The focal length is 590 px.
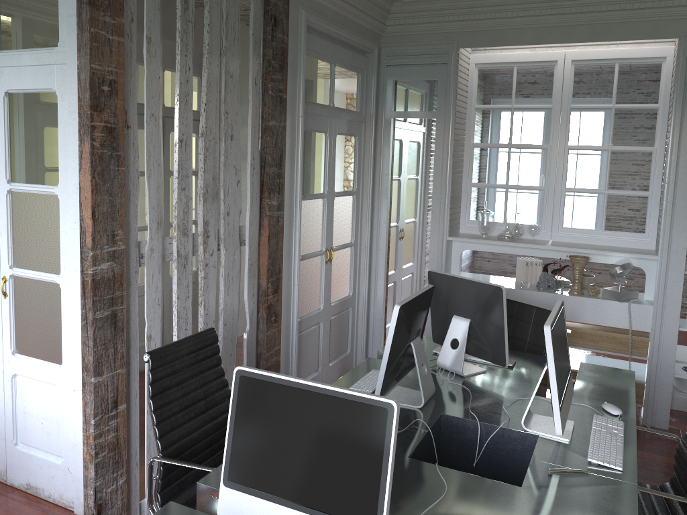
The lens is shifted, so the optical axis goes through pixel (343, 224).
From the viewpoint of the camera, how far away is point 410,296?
255 centimetres

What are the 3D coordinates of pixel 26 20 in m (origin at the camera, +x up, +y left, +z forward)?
(0.97, 1.51, 2.82)

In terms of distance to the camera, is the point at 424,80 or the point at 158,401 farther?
the point at 424,80

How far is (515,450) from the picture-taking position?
7.90 ft

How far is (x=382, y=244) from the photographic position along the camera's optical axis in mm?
4944

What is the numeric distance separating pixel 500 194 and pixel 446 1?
61.6 inches

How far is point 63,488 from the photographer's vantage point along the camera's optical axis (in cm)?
298

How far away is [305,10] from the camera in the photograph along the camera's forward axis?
3676 mm

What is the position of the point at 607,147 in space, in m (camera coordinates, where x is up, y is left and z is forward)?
(0.58, -1.98, 4.45)

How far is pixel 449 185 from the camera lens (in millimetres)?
4658

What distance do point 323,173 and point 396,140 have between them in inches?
56.8

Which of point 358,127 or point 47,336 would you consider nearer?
point 47,336

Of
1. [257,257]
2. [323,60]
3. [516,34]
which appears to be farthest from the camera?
[516,34]

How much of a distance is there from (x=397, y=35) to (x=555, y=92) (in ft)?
4.29

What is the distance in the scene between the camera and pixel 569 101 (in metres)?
4.55

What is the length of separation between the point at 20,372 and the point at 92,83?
5.42 feet

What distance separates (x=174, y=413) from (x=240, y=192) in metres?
1.32

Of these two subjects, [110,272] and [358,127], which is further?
[358,127]

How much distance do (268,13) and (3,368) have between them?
239 centimetres

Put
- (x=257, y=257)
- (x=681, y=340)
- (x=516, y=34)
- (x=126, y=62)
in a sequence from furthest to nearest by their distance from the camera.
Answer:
(x=681, y=340)
(x=516, y=34)
(x=257, y=257)
(x=126, y=62)

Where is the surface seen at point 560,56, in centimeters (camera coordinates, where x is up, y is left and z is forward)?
(128, -166, 453)

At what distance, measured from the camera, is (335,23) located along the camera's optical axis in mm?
4056

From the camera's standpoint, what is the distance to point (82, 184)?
2348mm
